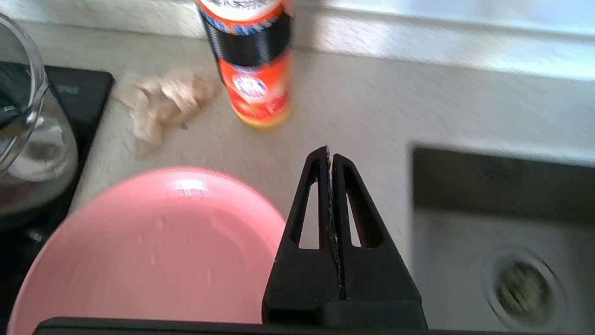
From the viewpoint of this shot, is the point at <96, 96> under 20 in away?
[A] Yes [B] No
[A] Yes
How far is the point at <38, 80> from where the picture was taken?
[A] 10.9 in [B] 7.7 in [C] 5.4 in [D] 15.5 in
[B] 7.7 in
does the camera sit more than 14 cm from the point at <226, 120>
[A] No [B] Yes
[B] Yes
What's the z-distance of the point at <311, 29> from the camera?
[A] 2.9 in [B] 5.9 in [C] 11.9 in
[C] 11.9 in
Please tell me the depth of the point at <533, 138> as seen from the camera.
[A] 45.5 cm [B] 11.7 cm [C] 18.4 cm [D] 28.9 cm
[D] 28.9 cm
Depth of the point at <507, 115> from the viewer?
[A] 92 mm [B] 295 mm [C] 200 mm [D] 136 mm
[B] 295 mm
